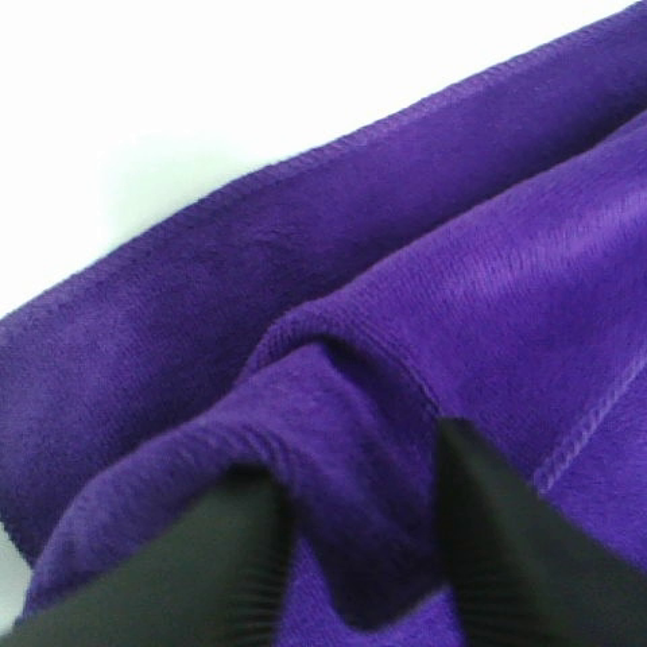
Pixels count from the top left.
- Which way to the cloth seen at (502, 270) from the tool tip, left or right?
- It's right for the cloth seen at (502, 270).
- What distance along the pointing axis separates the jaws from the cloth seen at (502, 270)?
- 3.1 cm forward.
